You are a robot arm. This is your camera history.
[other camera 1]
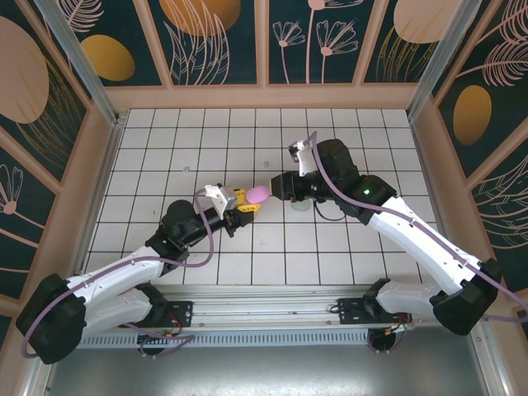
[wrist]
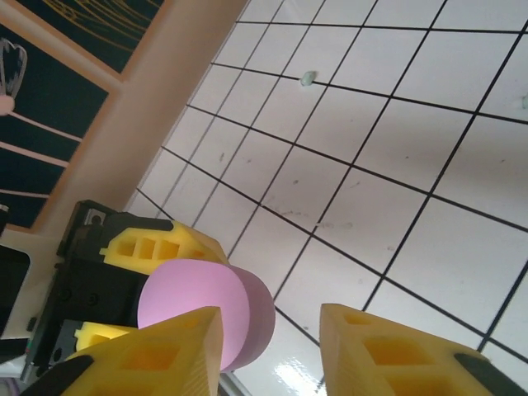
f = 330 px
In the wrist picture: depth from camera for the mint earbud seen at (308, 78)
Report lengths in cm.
~48.8 centimetres
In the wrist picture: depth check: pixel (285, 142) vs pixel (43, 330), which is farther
pixel (285, 142)
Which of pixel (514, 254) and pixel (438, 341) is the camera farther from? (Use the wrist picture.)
pixel (514, 254)
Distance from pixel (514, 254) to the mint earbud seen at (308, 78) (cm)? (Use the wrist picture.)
~34.4 centimetres
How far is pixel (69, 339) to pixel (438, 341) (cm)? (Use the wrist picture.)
~16.2 centimetres
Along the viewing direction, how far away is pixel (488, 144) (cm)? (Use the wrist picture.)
~32.8 centimetres
